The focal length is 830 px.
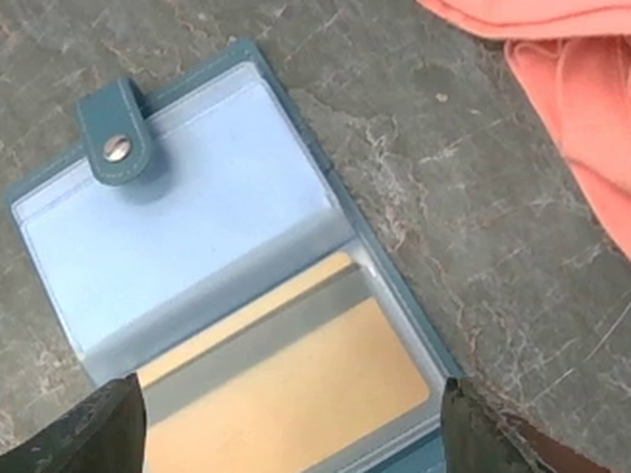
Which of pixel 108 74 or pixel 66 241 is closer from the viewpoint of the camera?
pixel 66 241

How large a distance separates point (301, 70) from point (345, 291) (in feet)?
0.269

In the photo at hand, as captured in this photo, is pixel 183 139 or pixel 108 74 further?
pixel 108 74

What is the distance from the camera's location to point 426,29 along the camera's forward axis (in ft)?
0.932

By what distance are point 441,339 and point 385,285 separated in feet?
0.077

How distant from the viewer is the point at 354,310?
0.822 ft

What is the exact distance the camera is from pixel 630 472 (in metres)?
0.233

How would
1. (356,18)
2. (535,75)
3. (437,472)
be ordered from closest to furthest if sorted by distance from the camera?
(437,472)
(535,75)
(356,18)

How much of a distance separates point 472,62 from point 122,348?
0.146 m

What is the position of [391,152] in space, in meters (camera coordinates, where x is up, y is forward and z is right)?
(0.027, 0.274, 0.025)

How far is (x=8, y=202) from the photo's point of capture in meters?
0.294

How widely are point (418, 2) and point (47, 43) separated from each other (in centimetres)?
13.6

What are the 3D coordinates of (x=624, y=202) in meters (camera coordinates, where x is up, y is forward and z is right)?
(0.009, 0.247, 0.091)

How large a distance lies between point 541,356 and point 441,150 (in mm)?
73

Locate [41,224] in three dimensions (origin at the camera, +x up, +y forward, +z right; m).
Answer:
(0.004, 0.276, -0.091)

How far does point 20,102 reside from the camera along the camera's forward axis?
1.001ft

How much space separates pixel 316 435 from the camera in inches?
9.49

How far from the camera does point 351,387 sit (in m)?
0.243

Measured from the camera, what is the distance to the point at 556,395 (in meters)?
0.243

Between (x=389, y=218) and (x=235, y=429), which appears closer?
(x=235, y=429)

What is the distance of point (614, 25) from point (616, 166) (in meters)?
0.040

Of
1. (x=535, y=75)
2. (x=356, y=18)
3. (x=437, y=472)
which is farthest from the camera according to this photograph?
(x=356, y=18)

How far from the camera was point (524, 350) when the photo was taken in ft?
0.814
